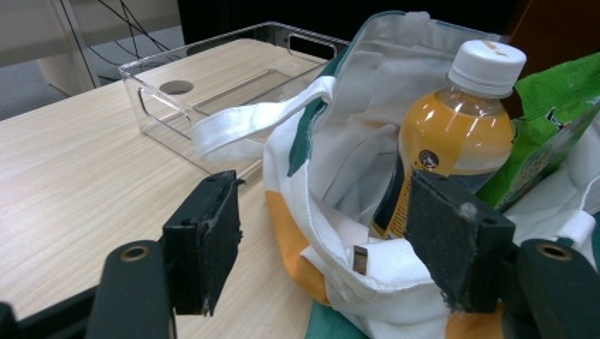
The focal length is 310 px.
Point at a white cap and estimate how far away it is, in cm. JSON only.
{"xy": [488, 64], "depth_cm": 14.1}
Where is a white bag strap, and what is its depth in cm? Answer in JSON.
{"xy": [221, 130], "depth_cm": 19.6}
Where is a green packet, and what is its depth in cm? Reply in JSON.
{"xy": [559, 91], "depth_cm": 17.5}
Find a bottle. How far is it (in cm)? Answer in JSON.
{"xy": [457, 132], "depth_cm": 15.8}
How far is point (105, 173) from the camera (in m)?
0.308
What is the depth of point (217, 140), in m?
0.199
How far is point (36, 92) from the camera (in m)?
1.670
